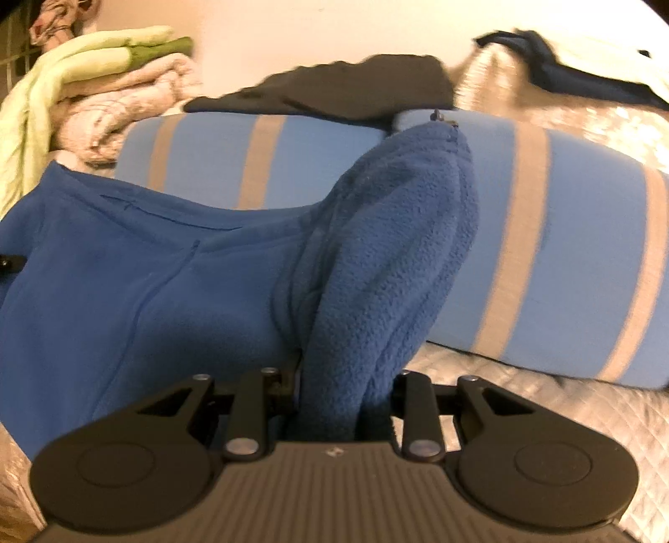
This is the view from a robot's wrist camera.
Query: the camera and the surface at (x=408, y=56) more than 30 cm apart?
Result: yes
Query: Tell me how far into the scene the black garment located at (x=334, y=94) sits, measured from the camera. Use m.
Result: Close to 0.388 m.
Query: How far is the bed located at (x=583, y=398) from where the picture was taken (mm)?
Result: Around 305 mm.
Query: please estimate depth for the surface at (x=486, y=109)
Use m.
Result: About 0.369 m from the camera.
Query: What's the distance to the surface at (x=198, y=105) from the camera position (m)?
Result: Roughly 0.435 m.
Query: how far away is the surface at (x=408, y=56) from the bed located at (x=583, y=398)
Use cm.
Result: Best guess: 60.0 cm.
